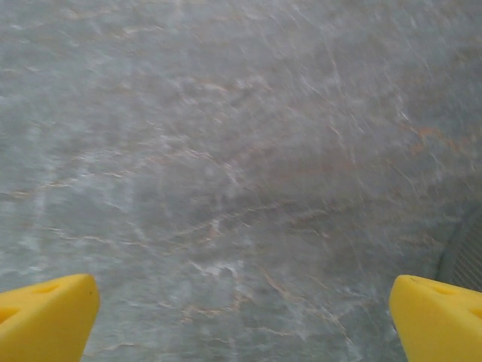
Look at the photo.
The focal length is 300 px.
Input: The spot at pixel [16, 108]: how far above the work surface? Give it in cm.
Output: 0.0 centimetres
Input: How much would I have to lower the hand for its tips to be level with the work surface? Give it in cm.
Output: 10.2 centimetres
